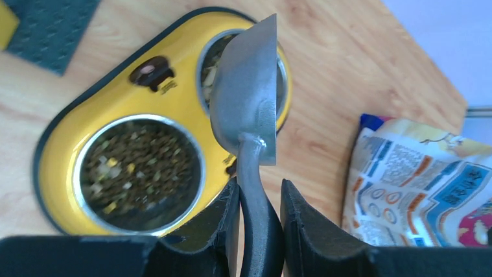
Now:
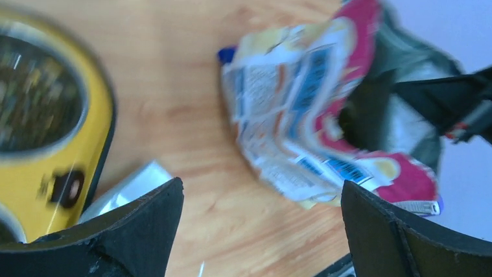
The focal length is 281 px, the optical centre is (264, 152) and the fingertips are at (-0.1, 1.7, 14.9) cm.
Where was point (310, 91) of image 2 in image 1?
[457, 194]
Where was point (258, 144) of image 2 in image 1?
[379, 207]
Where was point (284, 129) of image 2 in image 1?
[421, 209]
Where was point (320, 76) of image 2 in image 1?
[471, 187]
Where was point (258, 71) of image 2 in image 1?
[404, 151]
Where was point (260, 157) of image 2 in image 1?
[367, 216]
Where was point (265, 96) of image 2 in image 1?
[401, 172]
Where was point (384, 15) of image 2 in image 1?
out of view
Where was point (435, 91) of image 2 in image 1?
out of view
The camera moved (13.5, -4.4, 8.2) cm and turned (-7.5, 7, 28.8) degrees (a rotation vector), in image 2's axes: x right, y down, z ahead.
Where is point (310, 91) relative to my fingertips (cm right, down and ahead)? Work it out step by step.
In image 1: (457, 194)
Lens distortion: small
With the camera's turn undone = (457, 194) rotated by (7.5, -7, -28.8) degrees = (401, 73)
Shift in x = 401 − 310 = 91 px
Pixels from centre = 401 − 264 = 137 px
Depth = (focal length × move right − pixels from centre × move ahead) ÷ shift = (281 × 13.5 − 137 × 8.2) ÷ 91 = (3793.5 − 1123.4) ÷ 91 = 2670.1 ÷ 91 = 29.3 cm
Right of the camera = (x − centre x) × depth ÷ focal length = (310 − 264) × 29.3 ÷ 281 = 4.8 cm
Down from the camera = (y − centre y) × depth ÷ focal length = (91 − 152) × 29.3 ÷ 281 = -6.4 cm
From the fingertips = (right, down, depth) − fingertips = (4.8, -6.4, 29.3) − (-0.1, 1.7, 14.9) = (4.9, -8.1, 14.4) cm
Between the fingers? no
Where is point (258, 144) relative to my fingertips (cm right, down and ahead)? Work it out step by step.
In image 1: (379, 207)
Lens distortion: small
With the camera's turn undone = (379, 207) rotated by (7.5, -7, -28.8) degrees = (344, 119)
Shift in x = 344 − 258 = 86 px
Pixels from centre = 344 − 264 = 80 px
Depth = (focal length × move right − pixels from centre × move ahead) ÷ shift = (281 × 13.5 − 80 × 8.2) ÷ 86 = (3793.5 − 656) ÷ 86 = 3137.5 ÷ 86 = 36.5 cm
Right of the camera = (x − centre x) × depth ÷ focal length = (258 − 264) × 36.5 ÷ 281 = -0.8 cm
Down from the camera = (y − centre y) × depth ÷ focal length = (144 − 152) × 36.5 ÷ 281 = -1.0 cm
From the fingertips = (right, down, depth) − fingertips = (-0.8, -1.0, 36.5) − (-0.1, 1.7, 14.9) = (-0.7, -2.7, 21.6) cm
Between the fingers? no
